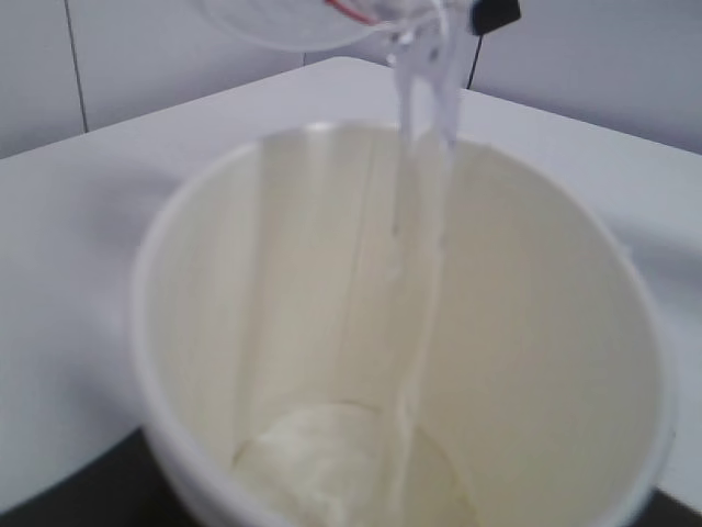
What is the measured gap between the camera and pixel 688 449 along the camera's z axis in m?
0.228

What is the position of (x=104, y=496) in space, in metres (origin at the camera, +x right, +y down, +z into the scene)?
(-0.031, 0.032, 0.069)

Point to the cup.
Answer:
[527,331]

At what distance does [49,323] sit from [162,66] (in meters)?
0.309

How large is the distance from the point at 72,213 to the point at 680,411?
338 millimetres

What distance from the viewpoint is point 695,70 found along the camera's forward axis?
555mm

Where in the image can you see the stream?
(422,220)

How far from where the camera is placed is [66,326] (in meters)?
0.245

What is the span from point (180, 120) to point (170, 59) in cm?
6.3

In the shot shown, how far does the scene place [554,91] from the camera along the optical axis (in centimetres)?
62.9

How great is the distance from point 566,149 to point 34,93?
0.460 meters

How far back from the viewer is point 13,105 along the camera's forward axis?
0.379 m

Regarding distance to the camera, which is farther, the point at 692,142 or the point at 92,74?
the point at 692,142

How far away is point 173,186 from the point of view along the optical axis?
36.6cm

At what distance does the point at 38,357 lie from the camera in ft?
0.746

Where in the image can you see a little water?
(341,462)

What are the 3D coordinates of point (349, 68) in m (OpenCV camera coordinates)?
(-0.002, -0.229, 0.699)

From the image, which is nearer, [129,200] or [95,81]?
[129,200]

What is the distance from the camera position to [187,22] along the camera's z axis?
0.491 metres

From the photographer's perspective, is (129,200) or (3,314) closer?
(3,314)
